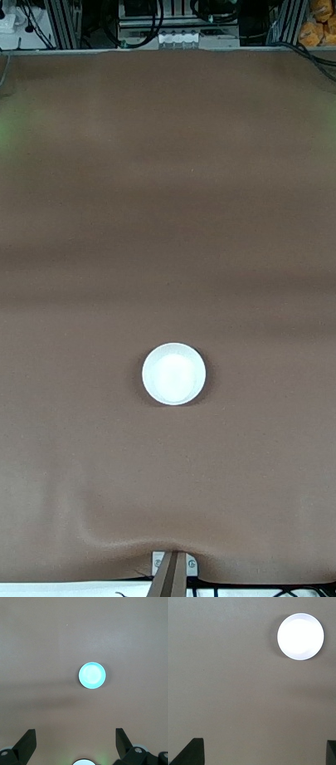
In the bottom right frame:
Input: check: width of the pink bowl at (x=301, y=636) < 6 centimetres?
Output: no
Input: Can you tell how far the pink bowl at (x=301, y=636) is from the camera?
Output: 56.5 centimetres from the camera.
